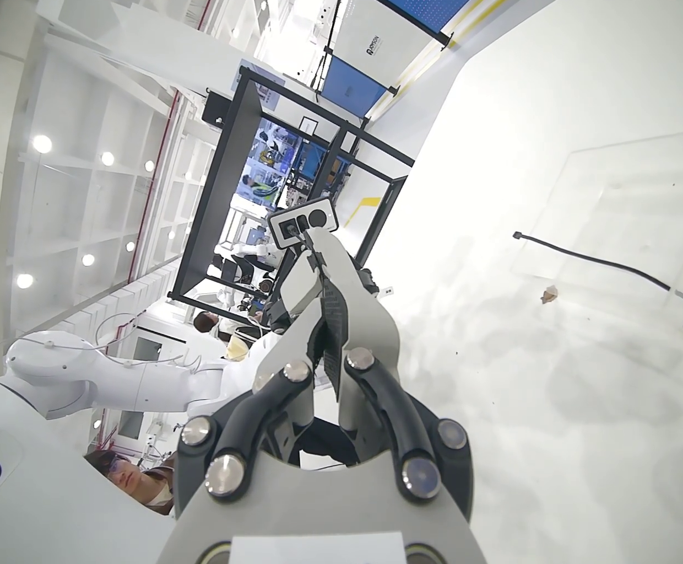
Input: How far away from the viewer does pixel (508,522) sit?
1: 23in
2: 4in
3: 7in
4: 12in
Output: 3
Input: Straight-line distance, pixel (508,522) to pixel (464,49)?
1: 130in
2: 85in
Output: 1
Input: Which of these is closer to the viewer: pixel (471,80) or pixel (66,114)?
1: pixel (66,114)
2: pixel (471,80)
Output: 2
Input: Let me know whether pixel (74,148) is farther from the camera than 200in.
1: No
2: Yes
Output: 1
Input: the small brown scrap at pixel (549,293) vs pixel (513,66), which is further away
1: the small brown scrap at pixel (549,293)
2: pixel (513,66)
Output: 2
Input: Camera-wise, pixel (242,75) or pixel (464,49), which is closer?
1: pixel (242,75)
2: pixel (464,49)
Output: 1
